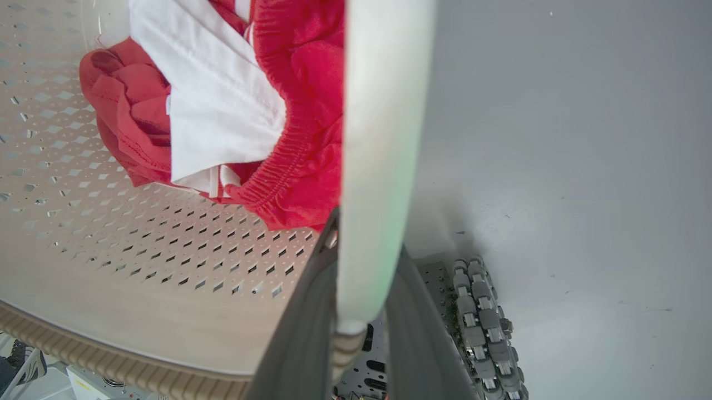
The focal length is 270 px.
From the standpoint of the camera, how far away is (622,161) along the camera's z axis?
176 millimetres

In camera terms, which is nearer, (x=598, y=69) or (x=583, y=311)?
(x=598, y=69)

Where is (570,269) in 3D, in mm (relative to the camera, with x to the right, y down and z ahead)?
(173, 57, 212)

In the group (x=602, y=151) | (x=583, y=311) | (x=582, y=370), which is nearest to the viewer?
(x=602, y=151)

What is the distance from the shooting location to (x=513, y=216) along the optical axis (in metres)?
0.21

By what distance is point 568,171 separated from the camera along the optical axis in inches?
7.40

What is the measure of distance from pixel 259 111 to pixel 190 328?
0.12m

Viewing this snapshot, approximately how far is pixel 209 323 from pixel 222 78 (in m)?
0.13

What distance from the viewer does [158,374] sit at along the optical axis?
0.11 meters

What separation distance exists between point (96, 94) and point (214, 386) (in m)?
0.25

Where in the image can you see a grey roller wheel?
(484, 328)

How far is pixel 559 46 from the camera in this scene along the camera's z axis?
163mm

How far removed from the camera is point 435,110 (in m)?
0.20

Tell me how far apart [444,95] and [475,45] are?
0.04 m

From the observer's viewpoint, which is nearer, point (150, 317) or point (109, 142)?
point (150, 317)

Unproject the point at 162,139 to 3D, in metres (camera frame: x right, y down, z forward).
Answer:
(-0.128, -0.039, 0.182)

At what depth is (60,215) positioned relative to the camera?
0.674 ft

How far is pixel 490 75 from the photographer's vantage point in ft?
0.59
